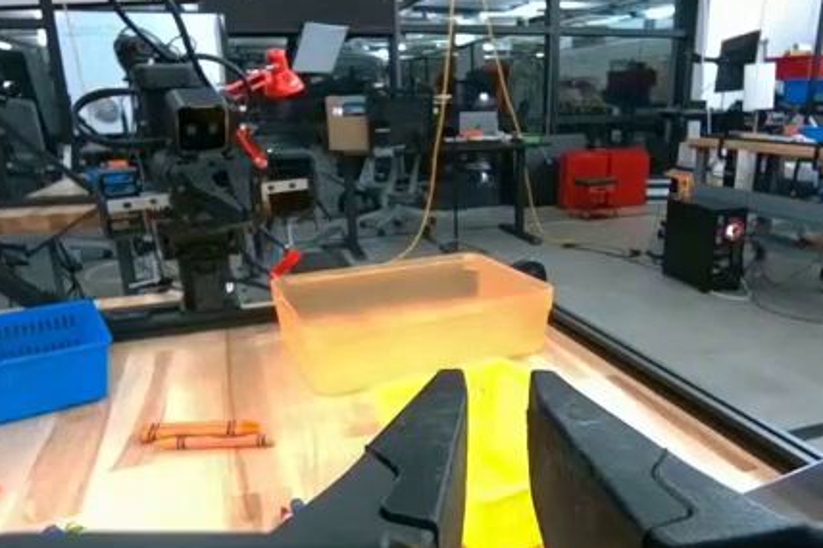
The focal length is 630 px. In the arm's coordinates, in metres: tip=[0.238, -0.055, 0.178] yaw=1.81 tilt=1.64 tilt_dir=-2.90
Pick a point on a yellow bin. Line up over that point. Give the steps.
Yellow bin: pixel (500, 518)
Going straight down, the gripper lands: below the image
Gap right in the image ~ 0.017 m
Gap up in the image ~ 0.186 m
Image right, in the arm's axes = (cos(yaw), sin(yaw)) = (cos(1.81), sin(1.81)) = (-0.237, 0.972)
Image up, in the arm's axes = (-sin(yaw), cos(yaw)) = (-0.972, -0.237)
Move = gap right * image right + gap up * image up = 0.017 * (-0.237, 0.972) + 0.186 * (-0.972, -0.237) = (-0.185, -0.028) m
Target = tip + move = (0.238, -0.055) + (-0.185, -0.028) = (0.053, -0.083) m
Length of the move = sqrt((-0.185)**2 + (-0.028)**2) = 0.187 m
Lined up to begin with (within 0.02 m)? 0.187 >= 0.02, so no
